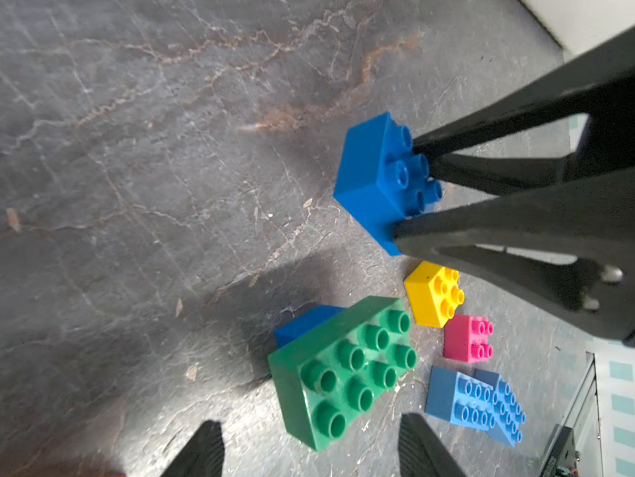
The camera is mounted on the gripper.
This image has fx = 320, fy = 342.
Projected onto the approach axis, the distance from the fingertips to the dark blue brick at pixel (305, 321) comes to 5.8 centimeters.
